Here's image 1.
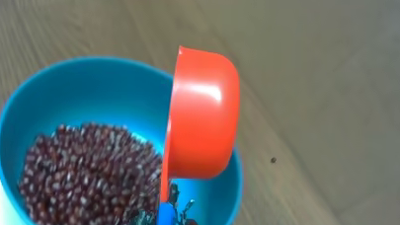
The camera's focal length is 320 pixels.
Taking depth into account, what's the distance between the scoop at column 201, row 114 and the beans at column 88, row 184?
About 13.9 cm, straight-line.
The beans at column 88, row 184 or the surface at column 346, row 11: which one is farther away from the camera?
That would be the surface at column 346, row 11.
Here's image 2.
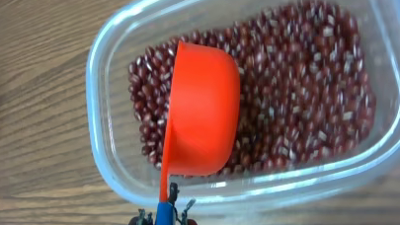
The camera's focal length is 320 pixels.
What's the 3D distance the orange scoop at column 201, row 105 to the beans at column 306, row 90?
Straight line: 8.6 cm.
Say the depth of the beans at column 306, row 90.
I'd estimate 18.9 cm.
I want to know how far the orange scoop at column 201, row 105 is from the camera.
Close to 12.9 cm.
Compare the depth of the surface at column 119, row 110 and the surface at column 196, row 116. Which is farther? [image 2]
Looks like the surface at column 119, row 110.
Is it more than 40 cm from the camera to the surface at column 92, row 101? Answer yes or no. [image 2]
no
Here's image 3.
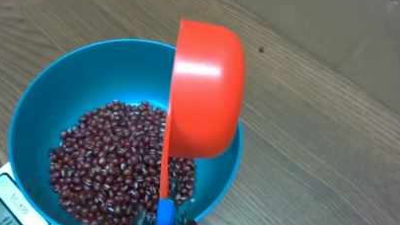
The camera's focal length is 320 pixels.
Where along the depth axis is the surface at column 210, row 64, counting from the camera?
About 12.4 cm from the camera.
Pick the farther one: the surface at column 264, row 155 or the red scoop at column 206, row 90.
The surface at column 264, row 155, by depth.
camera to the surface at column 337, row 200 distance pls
It's 34.6 cm away.
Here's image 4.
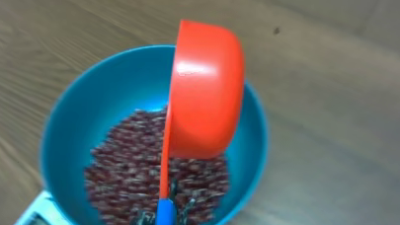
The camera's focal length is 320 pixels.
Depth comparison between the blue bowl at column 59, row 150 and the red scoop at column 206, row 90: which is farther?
The blue bowl lies farther out.
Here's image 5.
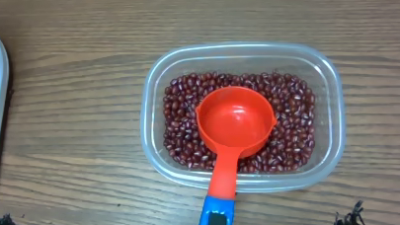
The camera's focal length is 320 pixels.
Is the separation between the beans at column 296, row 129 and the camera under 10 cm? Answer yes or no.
no
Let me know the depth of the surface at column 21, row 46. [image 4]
43.7 cm or so.
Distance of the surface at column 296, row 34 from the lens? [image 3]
45.5 cm from the camera.
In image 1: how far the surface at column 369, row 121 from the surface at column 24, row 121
Approximately 36.4 cm.
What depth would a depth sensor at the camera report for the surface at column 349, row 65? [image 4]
40.2 cm.
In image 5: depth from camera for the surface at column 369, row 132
32.2 cm.
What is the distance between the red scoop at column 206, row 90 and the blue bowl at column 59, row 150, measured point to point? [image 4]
Roughly 17.7 cm.
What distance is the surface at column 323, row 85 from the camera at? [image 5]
Around 27.3 cm.
